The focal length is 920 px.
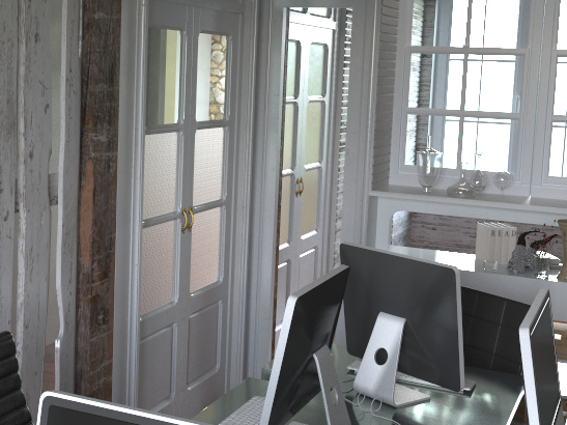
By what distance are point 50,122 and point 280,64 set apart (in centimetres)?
185

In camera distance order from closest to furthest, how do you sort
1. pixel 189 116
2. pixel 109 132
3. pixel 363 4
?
pixel 109 132 → pixel 189 116 → pixel 363 4

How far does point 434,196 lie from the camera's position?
4.64 meters

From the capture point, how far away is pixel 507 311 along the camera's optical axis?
3.81 metres

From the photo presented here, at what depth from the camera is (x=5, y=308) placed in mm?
3108

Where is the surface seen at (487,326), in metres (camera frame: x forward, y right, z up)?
(3.87, 0.83, -0.46)

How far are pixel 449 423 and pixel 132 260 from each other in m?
1.50

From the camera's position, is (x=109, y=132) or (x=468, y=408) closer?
(x=468, y=408)

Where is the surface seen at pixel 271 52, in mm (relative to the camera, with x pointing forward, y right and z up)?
(4844, -67, 849)

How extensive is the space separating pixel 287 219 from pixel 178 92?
1.70m

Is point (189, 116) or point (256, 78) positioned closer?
point (189, 116)

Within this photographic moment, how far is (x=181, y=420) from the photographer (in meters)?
1.54

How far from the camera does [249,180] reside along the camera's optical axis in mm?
4846

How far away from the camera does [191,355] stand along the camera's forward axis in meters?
4.57

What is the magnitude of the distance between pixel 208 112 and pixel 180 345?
3.75ft

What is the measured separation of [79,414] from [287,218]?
13.5 ft

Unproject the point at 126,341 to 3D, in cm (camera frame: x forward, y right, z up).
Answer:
(384, -66, -54)

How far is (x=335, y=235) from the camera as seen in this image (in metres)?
6.44

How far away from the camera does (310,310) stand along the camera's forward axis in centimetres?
252

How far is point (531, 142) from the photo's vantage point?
4.76 m

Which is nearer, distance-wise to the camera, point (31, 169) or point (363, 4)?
point (31, 169)

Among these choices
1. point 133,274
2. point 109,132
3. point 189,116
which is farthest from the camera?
point 189,116

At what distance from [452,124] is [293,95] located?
1.09m
